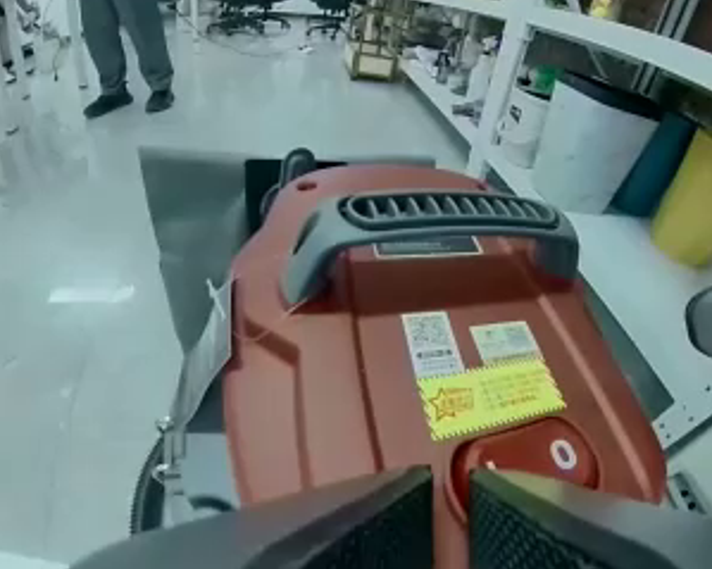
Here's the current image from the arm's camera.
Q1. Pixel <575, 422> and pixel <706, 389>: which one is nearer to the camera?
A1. Pixel <575, 422>

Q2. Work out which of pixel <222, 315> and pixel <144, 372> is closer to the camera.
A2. Pixel <222, 315>

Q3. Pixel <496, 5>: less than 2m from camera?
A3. Yes

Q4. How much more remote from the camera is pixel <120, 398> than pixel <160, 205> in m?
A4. Roughly 0.260m

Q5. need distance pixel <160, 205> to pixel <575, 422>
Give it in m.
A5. Roughly 0.340m

